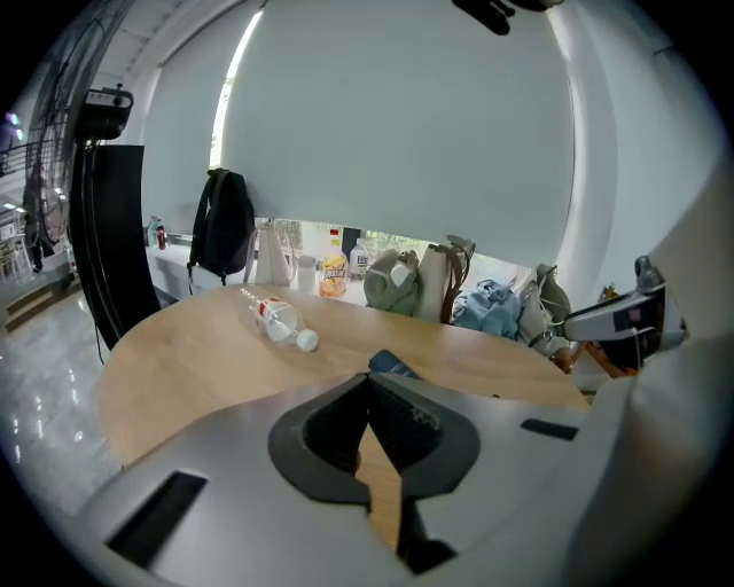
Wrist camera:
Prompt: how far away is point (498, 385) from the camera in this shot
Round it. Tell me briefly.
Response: Maybe 24 cm.

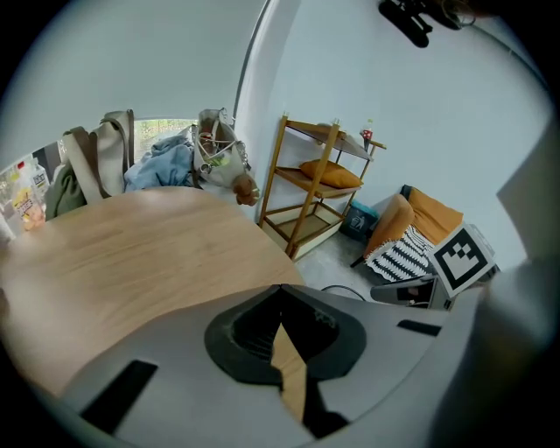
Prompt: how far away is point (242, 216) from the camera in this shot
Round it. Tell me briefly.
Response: Maybe 25 cm.

